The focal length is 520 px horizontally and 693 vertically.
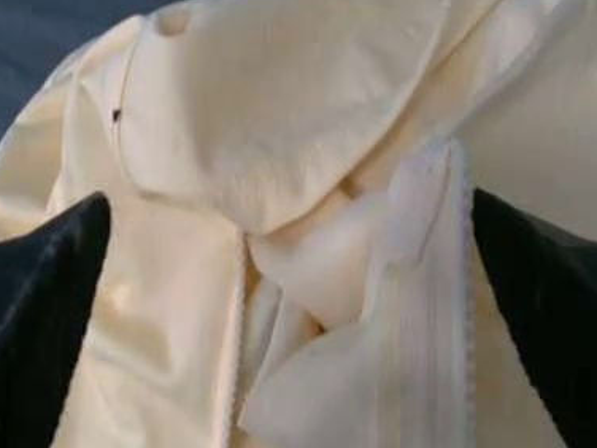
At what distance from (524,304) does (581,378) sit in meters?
0.02

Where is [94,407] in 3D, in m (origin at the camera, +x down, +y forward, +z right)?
(0.069, 0.248, -0.102)

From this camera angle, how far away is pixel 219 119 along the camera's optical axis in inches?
8.85

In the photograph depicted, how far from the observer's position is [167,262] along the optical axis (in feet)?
0.81

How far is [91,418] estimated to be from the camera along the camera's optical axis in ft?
0.81

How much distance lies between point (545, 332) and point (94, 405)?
21.2 centimetres

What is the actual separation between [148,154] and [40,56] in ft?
0.93

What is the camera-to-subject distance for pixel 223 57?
0.23 metres

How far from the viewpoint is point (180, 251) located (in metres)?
0.25

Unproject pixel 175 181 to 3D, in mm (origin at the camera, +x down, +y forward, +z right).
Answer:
(-14, 218, -53)

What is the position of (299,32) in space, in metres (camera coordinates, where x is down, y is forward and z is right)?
(-0.069, 0.251, 0.000)

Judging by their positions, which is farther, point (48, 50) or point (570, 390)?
point (48, 50)

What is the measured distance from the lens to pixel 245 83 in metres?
0.23

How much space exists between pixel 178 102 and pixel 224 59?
28mm

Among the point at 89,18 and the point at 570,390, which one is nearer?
the point at 570,390

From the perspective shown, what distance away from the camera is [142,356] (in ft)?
0.79

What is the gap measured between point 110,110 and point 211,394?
0.11 m

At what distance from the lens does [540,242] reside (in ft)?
0.35

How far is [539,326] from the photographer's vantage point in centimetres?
10.9

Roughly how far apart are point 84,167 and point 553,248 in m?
0.22
